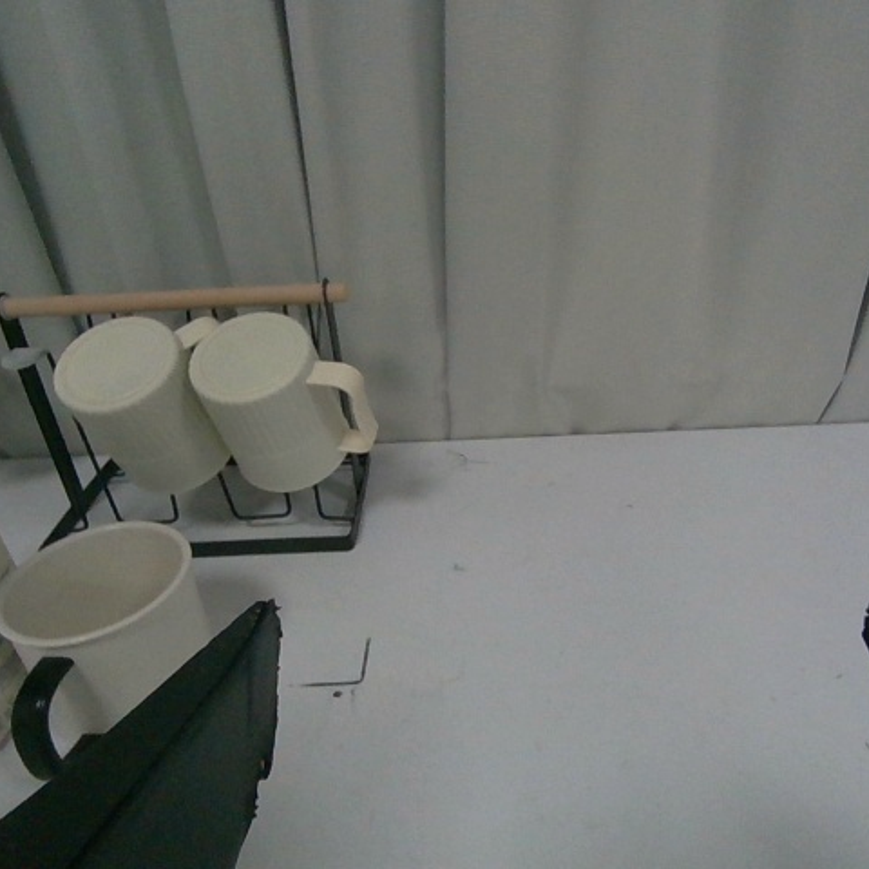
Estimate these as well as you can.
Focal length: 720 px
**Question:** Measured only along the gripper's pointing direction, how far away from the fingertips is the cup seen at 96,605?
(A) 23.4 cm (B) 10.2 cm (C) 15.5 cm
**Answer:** A

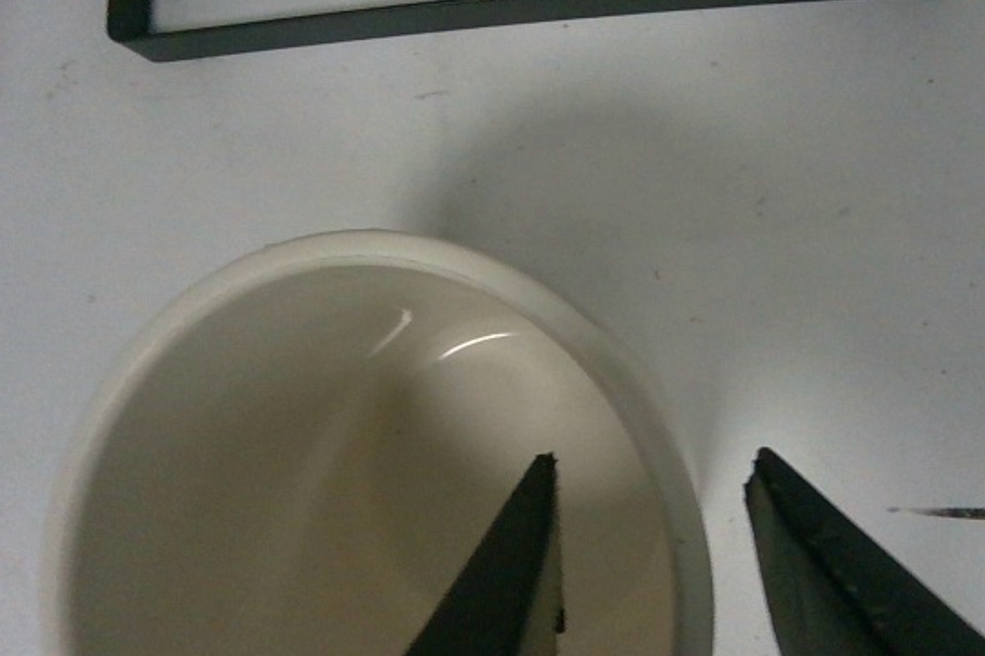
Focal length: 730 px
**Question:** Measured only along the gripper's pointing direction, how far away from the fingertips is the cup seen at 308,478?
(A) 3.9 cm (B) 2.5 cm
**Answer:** A

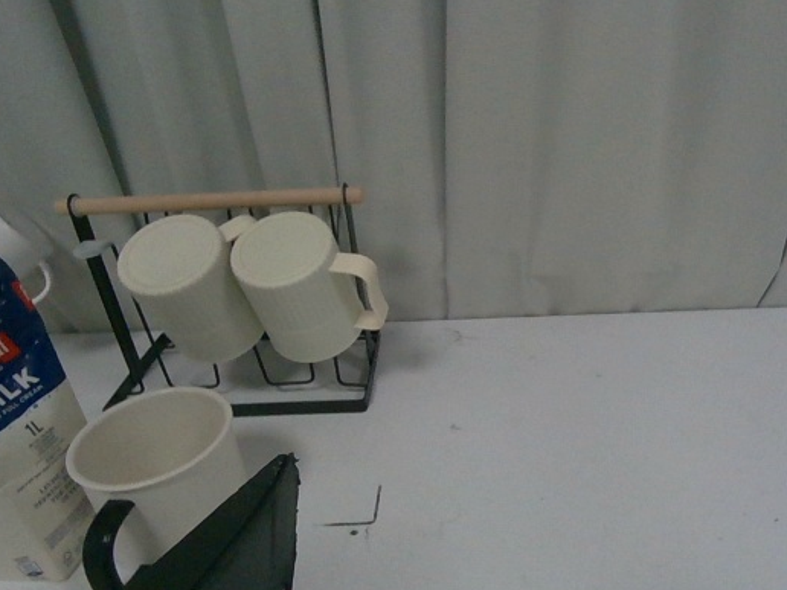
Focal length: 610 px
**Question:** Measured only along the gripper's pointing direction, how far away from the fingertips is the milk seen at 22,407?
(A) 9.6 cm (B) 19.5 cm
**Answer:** B

